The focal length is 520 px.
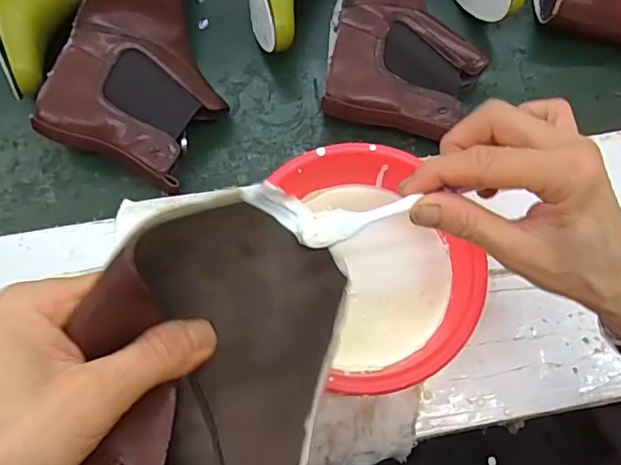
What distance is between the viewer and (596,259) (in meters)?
0.25

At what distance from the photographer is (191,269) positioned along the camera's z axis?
0.26 metres

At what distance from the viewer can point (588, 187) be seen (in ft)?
0.80

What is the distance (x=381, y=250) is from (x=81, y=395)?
0.958ft

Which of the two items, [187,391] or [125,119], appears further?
[125,119]

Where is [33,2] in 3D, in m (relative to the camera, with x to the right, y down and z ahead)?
(-0.280, -0.234, 0.537)

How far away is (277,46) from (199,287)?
355 mm

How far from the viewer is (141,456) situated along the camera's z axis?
230 millimetres

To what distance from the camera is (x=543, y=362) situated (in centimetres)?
44.5

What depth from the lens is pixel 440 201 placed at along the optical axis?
27.2cm

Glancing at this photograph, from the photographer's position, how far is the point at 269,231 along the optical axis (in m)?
0.26

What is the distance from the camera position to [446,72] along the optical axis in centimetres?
53.2

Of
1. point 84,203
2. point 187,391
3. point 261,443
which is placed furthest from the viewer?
point 84,203

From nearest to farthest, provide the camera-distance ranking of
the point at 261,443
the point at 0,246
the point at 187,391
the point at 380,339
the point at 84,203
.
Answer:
the point at 261,443, the point at 187,391, the point at 380,339, the point at 0,246, the point at 84,203

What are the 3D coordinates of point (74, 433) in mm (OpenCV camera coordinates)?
(-90, 77, 212)

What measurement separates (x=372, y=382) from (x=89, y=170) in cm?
36.3

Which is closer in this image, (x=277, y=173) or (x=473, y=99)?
(x=277, y=173)

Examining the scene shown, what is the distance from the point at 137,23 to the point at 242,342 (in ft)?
1.35

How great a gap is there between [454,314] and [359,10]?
1.057 feet

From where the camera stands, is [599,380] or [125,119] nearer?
[599,380]

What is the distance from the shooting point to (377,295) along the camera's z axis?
441 millimetres

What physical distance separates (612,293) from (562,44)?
0.43 meters

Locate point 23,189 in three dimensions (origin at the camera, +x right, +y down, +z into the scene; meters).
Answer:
(-0.290, -0.045, 0.548)
